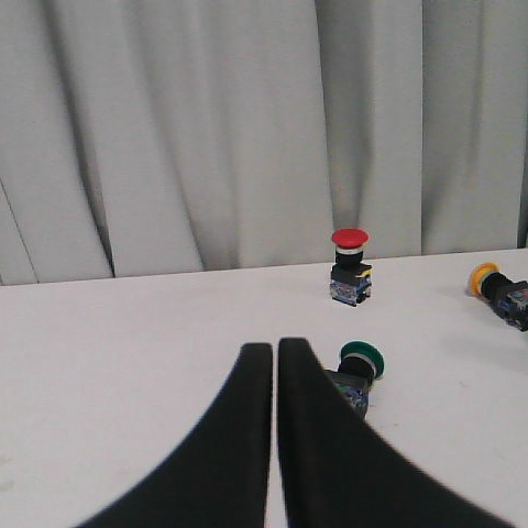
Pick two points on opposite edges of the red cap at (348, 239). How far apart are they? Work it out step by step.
Real size: about 3.7 cm
Opposite edges: (331, 239), (367, 239)
Size in pixels = 367 - 331 = 36 px
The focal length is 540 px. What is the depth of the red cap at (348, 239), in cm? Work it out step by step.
Depth = focal length * real size / size in pixels = 540 * 3.7 / 36 = 55.5 cm
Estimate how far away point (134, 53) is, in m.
0.564
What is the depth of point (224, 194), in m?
0.654
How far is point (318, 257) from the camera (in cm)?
68.0
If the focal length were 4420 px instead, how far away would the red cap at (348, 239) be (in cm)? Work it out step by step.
Depth = focal length * real size / size in pixels = 4420 * 3.7 / 36 = 454.3 cm
